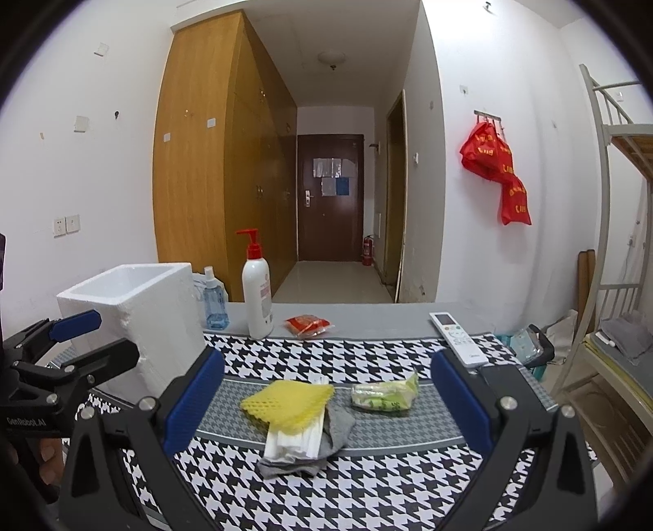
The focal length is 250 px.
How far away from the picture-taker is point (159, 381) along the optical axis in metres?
0.251

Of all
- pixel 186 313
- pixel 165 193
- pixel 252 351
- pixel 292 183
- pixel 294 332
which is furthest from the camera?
pixel 292 183

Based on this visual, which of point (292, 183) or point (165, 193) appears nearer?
point (165, 193)

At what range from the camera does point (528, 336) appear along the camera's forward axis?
1.203m

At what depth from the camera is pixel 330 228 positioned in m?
3.904

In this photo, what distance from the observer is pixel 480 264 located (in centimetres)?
129.2

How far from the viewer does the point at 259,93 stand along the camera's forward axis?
1.684 m

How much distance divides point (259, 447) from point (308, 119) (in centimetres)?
417.7

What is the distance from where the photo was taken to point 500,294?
1341mm

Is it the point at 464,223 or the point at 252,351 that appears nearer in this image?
the point at 252,351

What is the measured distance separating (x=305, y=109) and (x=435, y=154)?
301.9 centimetres

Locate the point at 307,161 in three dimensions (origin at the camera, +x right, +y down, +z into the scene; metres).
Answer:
(-0.310, -1.826, 3.610)

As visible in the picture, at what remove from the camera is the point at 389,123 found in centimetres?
236.0

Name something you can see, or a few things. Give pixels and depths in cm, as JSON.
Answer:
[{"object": "foam box", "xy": [139, 311], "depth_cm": 22.7}, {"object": "green packet", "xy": [386, 396], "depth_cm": 27.3}, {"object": "table", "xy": [367, 490], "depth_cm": 17.2}, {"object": "grey sock", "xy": [327, 441], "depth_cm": 20.7}]

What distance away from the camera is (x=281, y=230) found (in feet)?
9.629

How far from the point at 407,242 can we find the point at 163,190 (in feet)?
6.239

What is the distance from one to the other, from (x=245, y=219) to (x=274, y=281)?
99.5cm

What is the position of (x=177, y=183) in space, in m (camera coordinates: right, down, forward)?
(-0.976, -0.617, 1.342)
